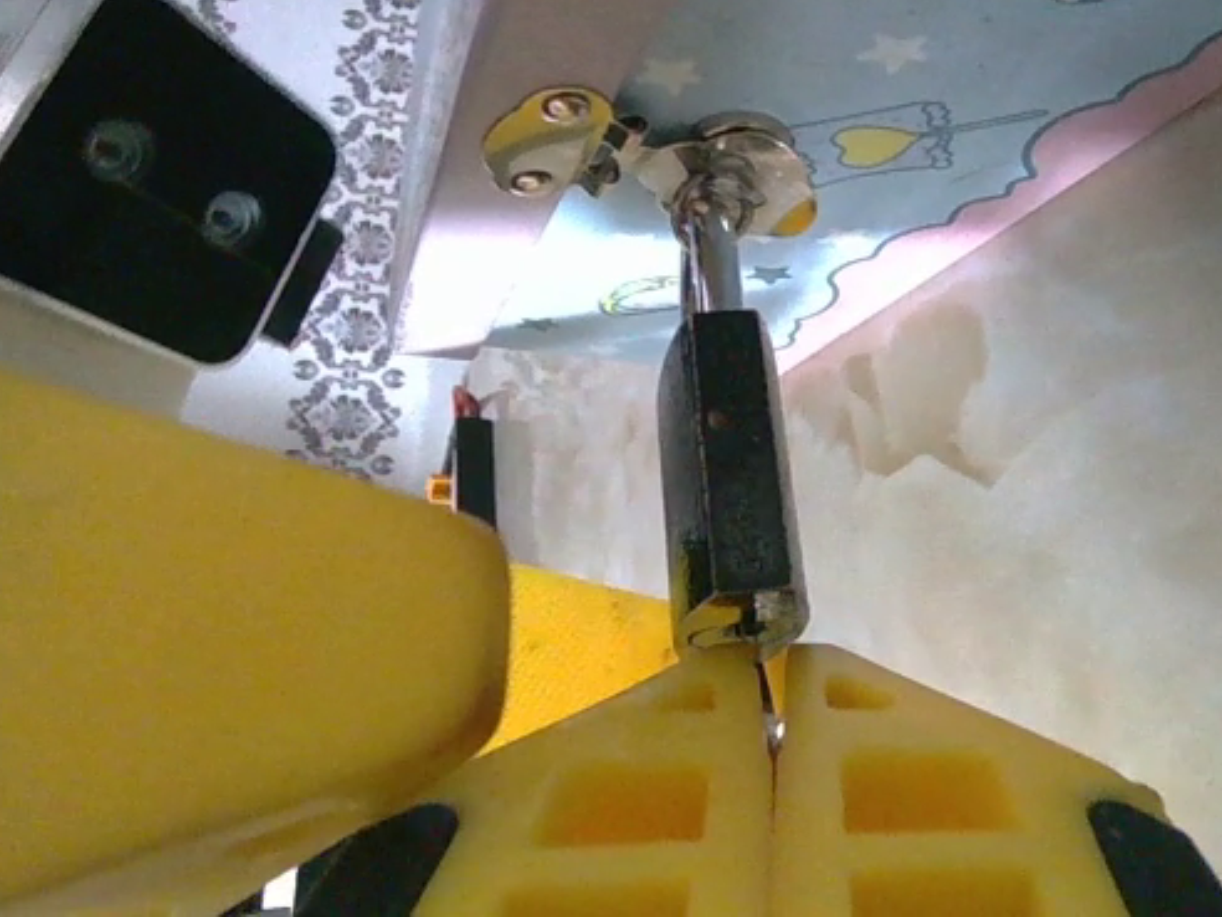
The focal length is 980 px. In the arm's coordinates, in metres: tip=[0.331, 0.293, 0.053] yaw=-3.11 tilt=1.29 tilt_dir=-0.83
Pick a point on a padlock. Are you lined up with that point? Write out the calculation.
Padlock: at (726, 470)
Where the gripper would land if lowered straight down: (1107, 698)
Gap right in the image ≈ 0.008 m, ignoring height (the point only appears left of the landing spot because of the viewpoint)
Gap up in the image ≈ 0.020 m
Image right, in the arm's axes = (cos(yaw), sin(yaw)) = (cos(-3.11), sin(-3.11)) = (-1.000, -0.032)
Image up, in the arm's axes = (-sin(yaw), cos(yaw)) = (0.032, -1.000)
Move = gap right · image right + gap up · image up = 0.008 · (-1.000, -0.032) + 0.020 · (0.032, -1.000) = (-0.007, -0.020) m
Goal = tip + move = (0.331, 0.293) + (-0.007, -0.020) = (0.324, 0.273) m
Length of the move = √((-0.007)² + (-0.020)²) = 0.021 m
Lined up (within 0.02 m)? 0.021 ≥ 0.02, so no
